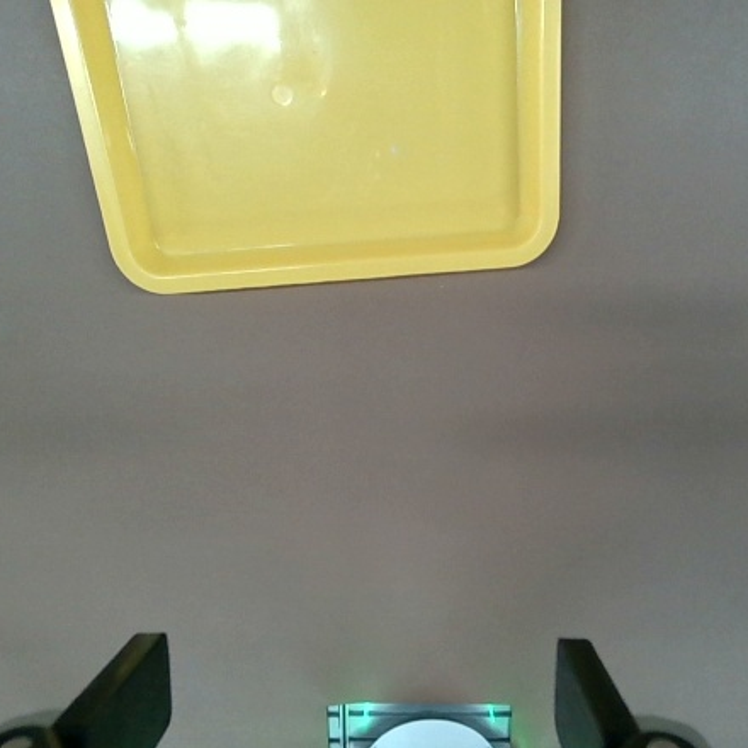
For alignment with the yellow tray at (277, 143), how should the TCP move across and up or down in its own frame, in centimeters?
Left by 8.6 cm, up by 21.9 cm
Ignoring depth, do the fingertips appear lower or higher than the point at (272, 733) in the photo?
Higher
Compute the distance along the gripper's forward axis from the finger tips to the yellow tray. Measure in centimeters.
35.1 cm
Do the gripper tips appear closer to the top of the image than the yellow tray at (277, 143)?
No
